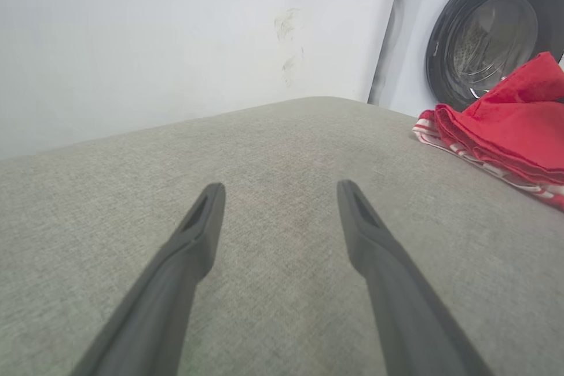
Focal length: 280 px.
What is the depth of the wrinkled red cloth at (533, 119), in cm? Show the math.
Physical span ≈ 14.1 cm
Edge pixels: (503, 180), (559, 67)
Span in the image = √((559 − 503)² + (180 − 67)²) = 126 px
Depth = focal length × physical span / span in the image = 280 × 14.1 / 126 = 31.3 cm
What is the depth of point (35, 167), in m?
0.207
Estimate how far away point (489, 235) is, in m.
0.206
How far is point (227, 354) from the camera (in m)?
0.106
